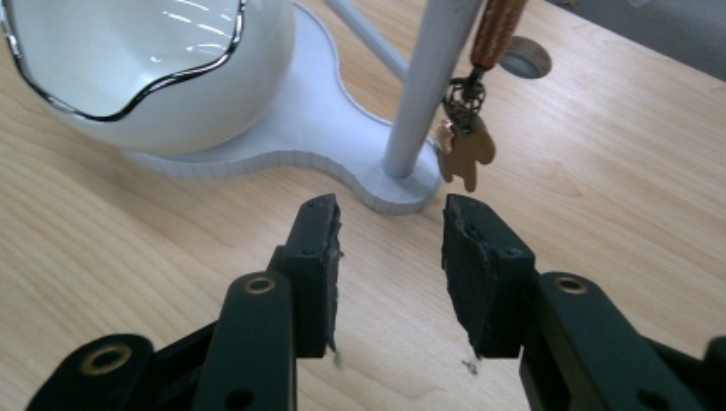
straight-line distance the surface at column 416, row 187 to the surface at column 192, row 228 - 134 mm.
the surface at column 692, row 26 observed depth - 1446 mm.
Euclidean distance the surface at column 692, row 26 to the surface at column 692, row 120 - 1669 mm.
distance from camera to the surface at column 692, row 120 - 291 mm.
